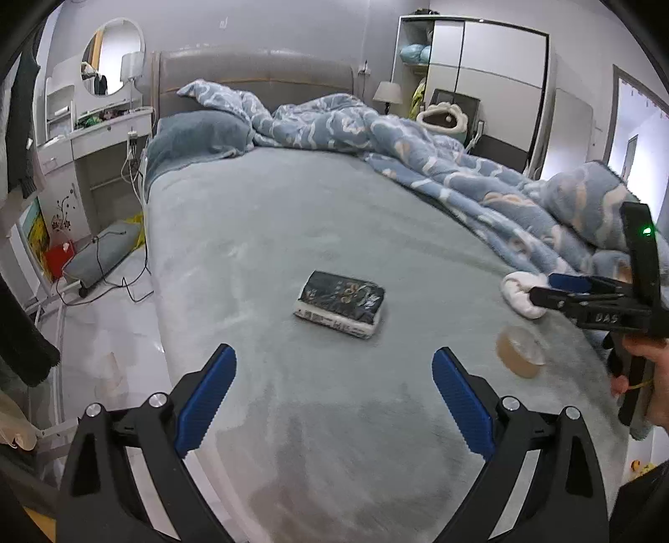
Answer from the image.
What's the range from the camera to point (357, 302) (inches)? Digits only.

8.8

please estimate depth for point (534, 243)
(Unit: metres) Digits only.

0.317

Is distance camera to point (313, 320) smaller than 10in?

yes

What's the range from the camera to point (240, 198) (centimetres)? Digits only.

43.3

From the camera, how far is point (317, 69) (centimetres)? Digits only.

141.4

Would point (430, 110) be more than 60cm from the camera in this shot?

yes

